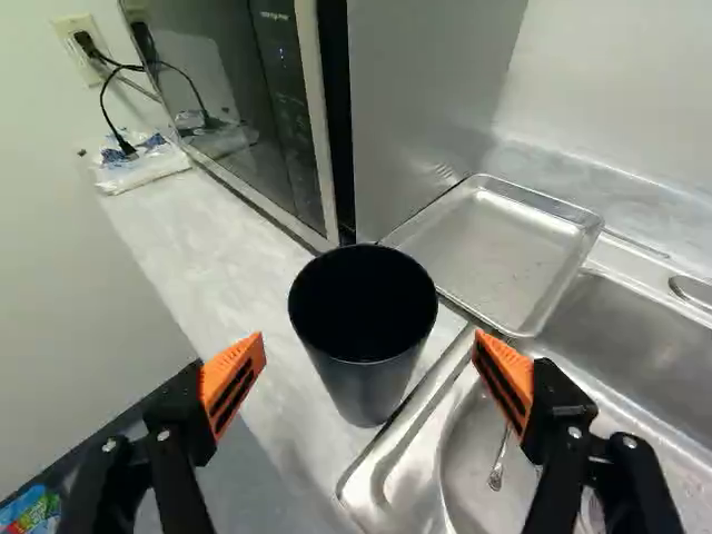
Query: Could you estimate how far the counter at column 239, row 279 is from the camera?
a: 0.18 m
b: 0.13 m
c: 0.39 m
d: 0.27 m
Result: c
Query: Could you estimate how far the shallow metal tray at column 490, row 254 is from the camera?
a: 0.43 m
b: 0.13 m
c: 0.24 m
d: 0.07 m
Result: a
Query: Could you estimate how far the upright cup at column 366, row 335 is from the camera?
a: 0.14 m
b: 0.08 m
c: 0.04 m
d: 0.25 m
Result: d
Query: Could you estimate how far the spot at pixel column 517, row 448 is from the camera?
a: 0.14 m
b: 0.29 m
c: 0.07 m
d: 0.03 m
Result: b
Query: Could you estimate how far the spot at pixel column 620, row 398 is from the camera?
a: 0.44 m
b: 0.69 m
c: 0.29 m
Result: a
